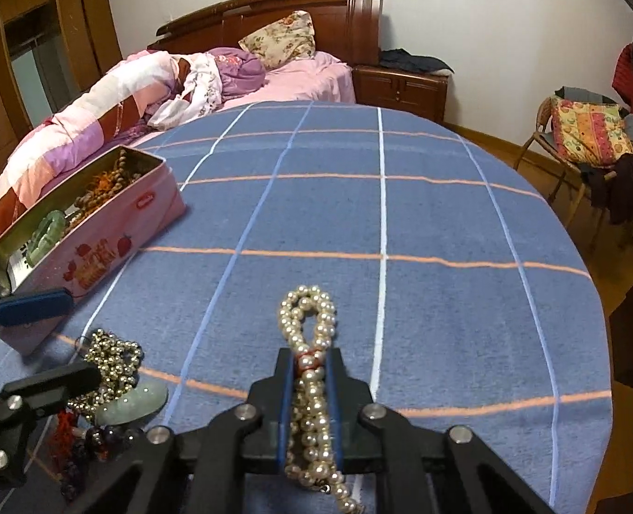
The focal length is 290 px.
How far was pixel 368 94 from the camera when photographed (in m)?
1.430

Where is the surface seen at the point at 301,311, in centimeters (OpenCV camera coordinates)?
(-0.8, 2.7, 13.9)

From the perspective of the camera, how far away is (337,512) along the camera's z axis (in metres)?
0.075

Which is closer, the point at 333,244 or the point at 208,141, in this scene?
the point at 333,244

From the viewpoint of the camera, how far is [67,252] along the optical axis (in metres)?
0.142

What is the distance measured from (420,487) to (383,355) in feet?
0.264

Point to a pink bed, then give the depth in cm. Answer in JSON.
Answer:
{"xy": [174, 84], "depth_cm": 87.9}

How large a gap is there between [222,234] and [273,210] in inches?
1.65

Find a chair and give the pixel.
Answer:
(543, 115)

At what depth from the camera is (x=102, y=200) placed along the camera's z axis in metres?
0.226

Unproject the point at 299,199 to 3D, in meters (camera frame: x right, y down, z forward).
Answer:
(-0.013, -0.044, 0.213)

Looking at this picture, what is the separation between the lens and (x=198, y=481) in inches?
1.75

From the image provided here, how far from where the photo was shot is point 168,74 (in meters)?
0.831

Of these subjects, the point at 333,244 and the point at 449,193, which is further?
the point at 449,193

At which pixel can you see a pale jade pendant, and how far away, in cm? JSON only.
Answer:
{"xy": [137, 402], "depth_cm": 10.3}

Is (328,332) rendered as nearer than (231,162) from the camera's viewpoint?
Yes

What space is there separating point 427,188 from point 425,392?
6.17 inches

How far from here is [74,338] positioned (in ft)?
0.452

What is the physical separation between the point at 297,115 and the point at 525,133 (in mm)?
1988

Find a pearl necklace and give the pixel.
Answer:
(309, 314)

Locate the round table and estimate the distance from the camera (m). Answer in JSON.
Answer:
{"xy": [407, 210], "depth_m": 0.194}

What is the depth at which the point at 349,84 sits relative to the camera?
1360mm
